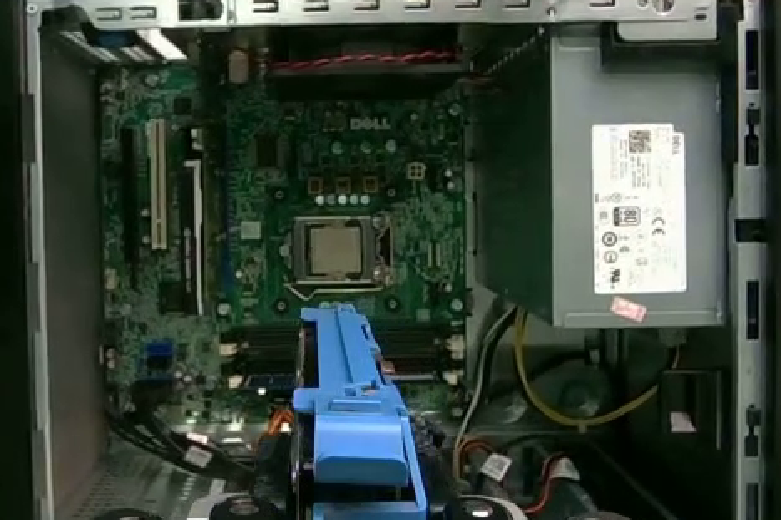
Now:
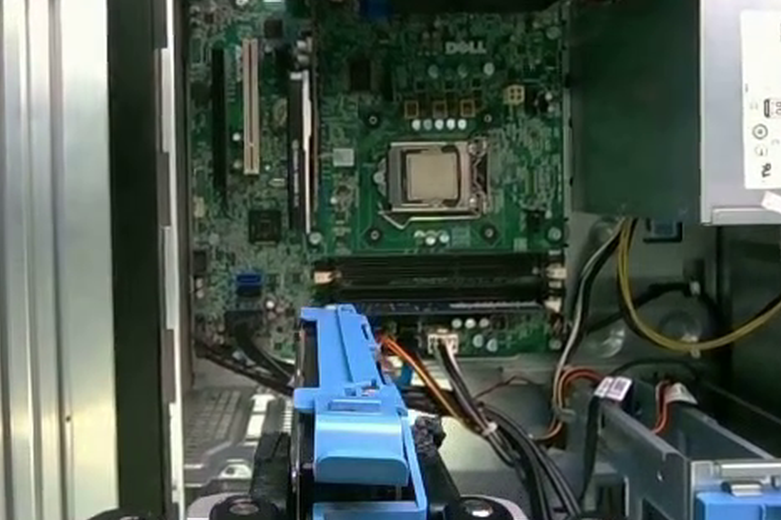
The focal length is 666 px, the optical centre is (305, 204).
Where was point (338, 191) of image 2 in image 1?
[246, 263]
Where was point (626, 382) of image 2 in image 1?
[507, 461]
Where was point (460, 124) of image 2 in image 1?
[363, 199]
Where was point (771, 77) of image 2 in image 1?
[620, 187]
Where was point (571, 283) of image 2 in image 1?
[473, 352]
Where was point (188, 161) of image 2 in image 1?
[101, 234]
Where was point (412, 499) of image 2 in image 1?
on the gripper
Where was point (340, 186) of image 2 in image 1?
[247, 258]
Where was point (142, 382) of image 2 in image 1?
[13, 481]
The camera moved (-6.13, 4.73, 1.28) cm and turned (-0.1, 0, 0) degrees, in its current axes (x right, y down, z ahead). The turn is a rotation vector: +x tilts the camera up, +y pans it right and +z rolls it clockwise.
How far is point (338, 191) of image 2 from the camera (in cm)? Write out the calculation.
In image 1: (246, 263)
Lens distortion: small
Without the rotation = (246, 263) rotated by (0.1, 0, 0) degrees = (246, 262)
Parallax in x = 246 - 338 = -92 px
Pixels from centre = 246 - 305 = -59 px
Depth = (focal length · move right - pixels from centre · move ahead) / parallax = (666 · (-6.13) - (-59) · 1.28) / (-92) = (-4082.58 - (-75.52)) / (-92) = -4007.06 / (-92) = 43.6 cm
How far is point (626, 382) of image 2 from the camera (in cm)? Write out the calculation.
In image 1: (507, 461)
Lens distortion: small
Without the rotation = (507, 461) rotated by (0.1, 0, 0) degrees = (507, 460)
Parallax in x = 507 - 626 = -119 px
Pixels from centre = 507 - 305 = 202 px
Depth = (focal length · move right - pixels from centre · move ahead) / parallax = (666 · (-6.13) - 202 · 1.28) / (-119) = (-4082.58 - 258.56) / (-119) = -4341.14 / (-119) = 36.5 cm
